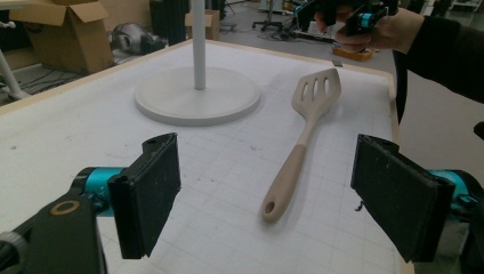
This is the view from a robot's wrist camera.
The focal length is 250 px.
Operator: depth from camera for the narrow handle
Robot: 22.4 cm
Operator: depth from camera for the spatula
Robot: 39.8 cm
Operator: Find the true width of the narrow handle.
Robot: 2.0 cm
